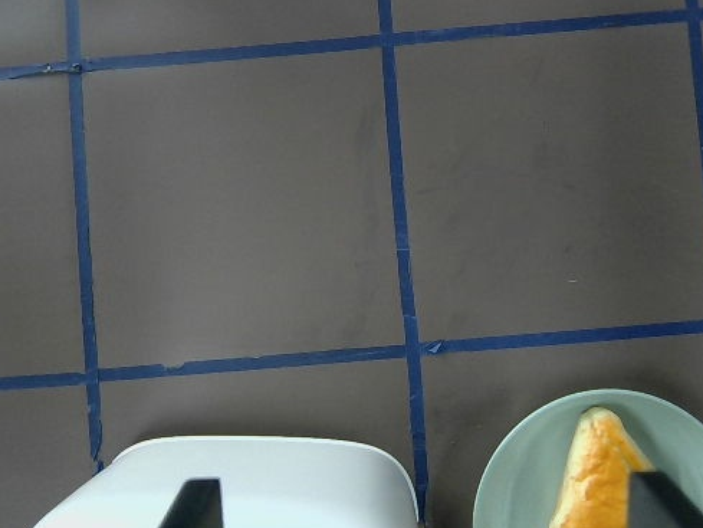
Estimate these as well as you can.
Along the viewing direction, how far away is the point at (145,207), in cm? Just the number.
51.7

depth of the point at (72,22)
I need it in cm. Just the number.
51.9

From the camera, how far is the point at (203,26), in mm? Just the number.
514

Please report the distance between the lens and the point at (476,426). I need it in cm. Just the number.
50.8

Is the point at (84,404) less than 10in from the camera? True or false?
False.

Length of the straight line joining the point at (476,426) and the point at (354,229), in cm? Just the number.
17.7

